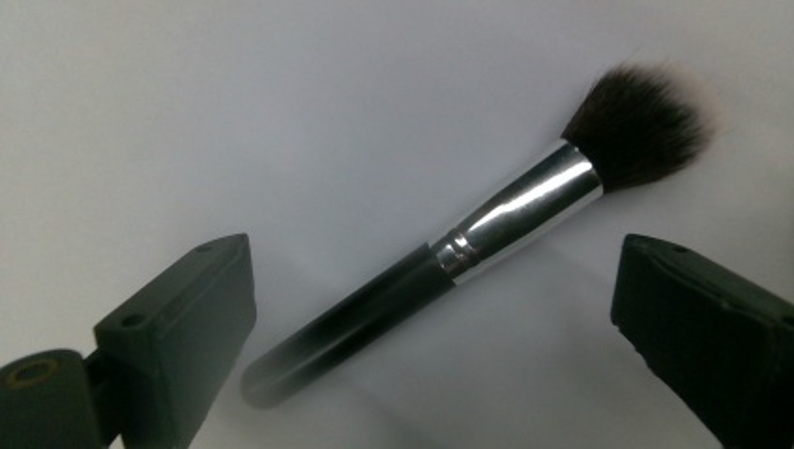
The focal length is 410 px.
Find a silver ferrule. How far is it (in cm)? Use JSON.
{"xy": [558, 188], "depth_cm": 11.4}
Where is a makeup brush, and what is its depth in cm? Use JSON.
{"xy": [637, 131], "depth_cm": 10.7}
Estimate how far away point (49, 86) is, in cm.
16.4
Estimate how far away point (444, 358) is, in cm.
13.3
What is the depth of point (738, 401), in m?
0.062
